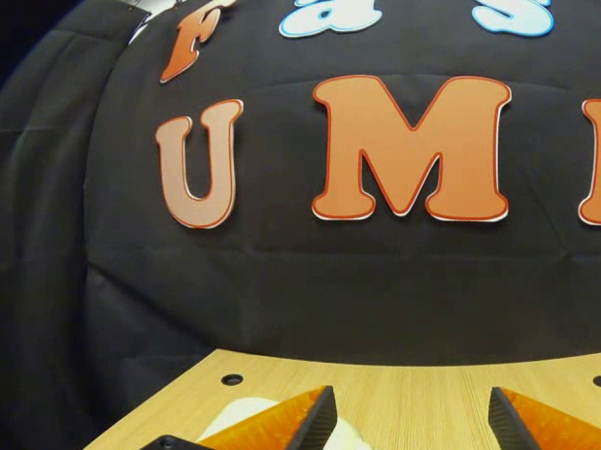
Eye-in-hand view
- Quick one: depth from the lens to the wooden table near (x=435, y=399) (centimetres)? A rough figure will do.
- 54cm.
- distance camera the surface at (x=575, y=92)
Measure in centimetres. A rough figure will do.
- 36cm.
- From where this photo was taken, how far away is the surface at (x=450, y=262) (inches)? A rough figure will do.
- 21in.
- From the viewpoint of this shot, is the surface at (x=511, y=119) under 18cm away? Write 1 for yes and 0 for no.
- 0
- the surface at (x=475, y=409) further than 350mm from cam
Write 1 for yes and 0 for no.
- 1
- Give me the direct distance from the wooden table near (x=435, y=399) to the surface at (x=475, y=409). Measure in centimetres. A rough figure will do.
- 10cm.
